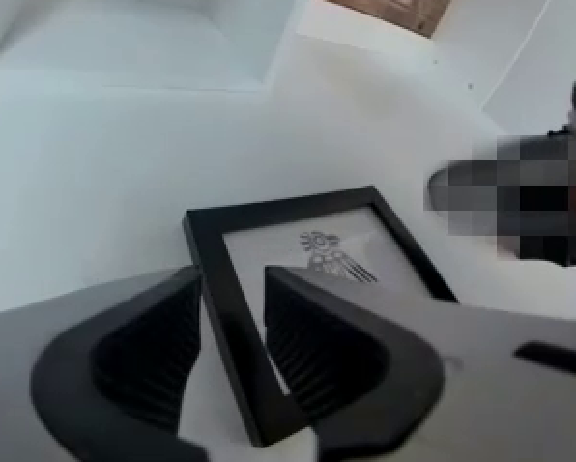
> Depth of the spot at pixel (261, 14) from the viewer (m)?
0.244 m
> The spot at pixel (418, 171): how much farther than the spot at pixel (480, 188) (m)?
0.165 m
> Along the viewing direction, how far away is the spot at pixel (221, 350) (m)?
0.131 m
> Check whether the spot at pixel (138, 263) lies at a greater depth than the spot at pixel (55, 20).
no
